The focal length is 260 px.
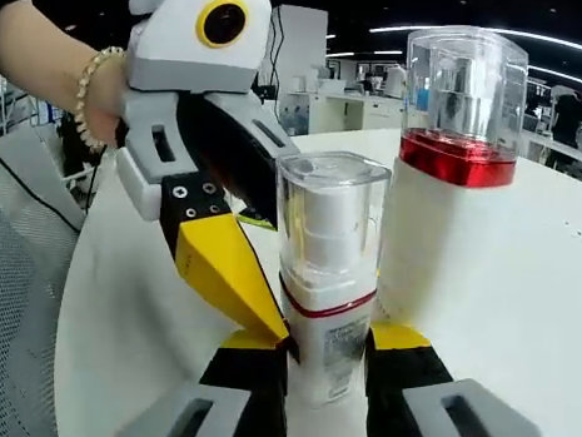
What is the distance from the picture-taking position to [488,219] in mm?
70

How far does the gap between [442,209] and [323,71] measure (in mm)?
4422

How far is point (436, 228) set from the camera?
0.245ft

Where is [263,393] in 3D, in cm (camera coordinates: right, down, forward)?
(-1.0, 5.0, 6.4)

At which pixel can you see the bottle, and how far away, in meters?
[328, 283], 0.073 meters

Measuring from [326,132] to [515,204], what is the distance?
3.629m

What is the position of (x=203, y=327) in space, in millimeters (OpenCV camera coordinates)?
(-63, 76, 168)

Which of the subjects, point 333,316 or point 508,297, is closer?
point 333,316

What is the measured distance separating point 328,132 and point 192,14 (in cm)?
387.9

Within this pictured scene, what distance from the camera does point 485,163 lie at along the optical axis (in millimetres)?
63

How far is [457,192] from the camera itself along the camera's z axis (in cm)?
6.7

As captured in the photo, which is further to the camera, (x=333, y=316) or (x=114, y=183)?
(x=114, y=183)

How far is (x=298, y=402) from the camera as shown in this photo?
0.119 metres

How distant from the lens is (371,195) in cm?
6.5

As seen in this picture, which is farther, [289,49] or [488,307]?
[289,49]

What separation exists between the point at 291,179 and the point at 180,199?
44 millimetres

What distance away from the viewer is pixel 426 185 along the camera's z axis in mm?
75

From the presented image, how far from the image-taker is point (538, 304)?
145 mm
